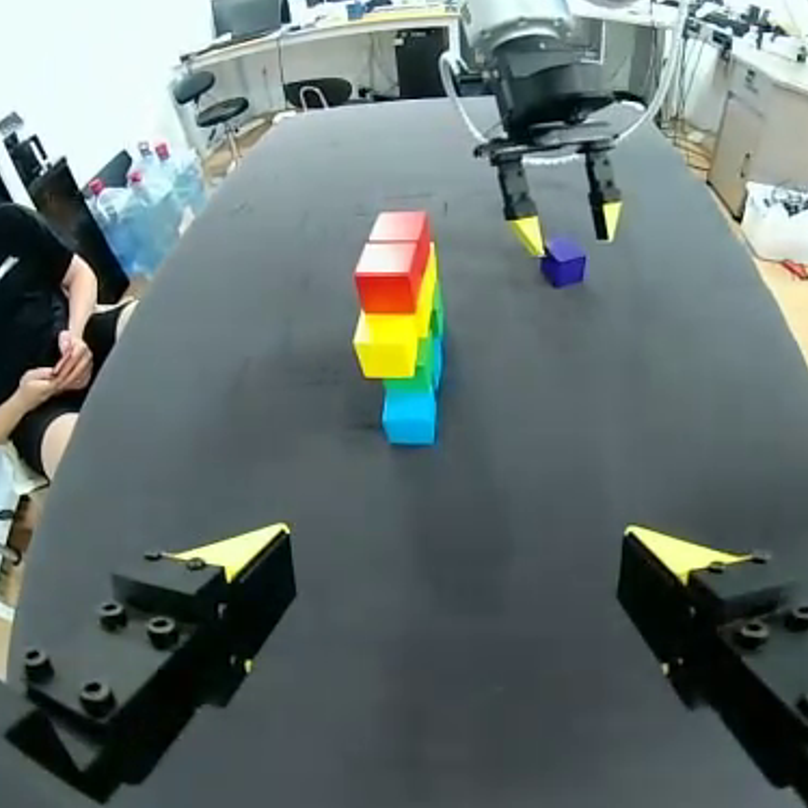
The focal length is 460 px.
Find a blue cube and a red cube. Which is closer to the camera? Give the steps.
Blue cube: pixel (407, 411), depth ~ 28.5 cm
Red cube: pixel (387, 273), depth ~ 23.8 cm
Compare the depths: 23.8 < 28.5
Closer to the camera: red cube
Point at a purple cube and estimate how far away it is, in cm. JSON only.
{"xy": [567, 260], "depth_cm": 37.3}
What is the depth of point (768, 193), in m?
1.567
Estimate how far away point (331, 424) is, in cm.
31.9
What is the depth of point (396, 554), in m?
0.259
